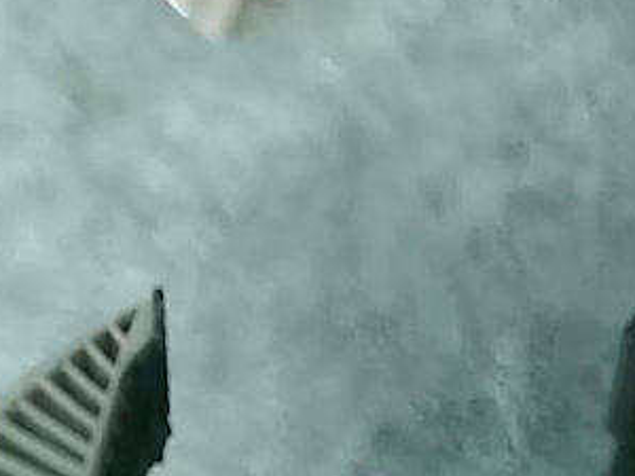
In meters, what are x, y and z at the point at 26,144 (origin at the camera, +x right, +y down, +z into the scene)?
(-0.061, -0.019, 0.199)

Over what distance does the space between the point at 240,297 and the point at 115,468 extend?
8.0 centimetres

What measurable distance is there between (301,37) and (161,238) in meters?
0.05

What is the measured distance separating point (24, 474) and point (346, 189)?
3.79 inches

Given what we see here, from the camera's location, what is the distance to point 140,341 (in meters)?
0.11

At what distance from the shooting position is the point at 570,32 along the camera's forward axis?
0.558 ft

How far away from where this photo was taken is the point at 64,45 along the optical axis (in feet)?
0.66

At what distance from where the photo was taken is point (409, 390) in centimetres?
17.0

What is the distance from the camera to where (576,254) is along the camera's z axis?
16.5 cm

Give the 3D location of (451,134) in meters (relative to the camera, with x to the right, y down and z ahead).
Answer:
(0.024, -0.019, 0.173)

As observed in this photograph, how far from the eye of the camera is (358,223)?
17.6cm

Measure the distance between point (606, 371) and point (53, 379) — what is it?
9.4 centimetres

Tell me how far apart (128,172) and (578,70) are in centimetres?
8.7

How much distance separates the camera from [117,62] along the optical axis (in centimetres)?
19.5

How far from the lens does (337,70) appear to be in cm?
18.0

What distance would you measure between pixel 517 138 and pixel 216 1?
6.3 centimetres

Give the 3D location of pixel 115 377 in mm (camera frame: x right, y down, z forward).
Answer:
(-22, 15, 106)

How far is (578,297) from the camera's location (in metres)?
0.16
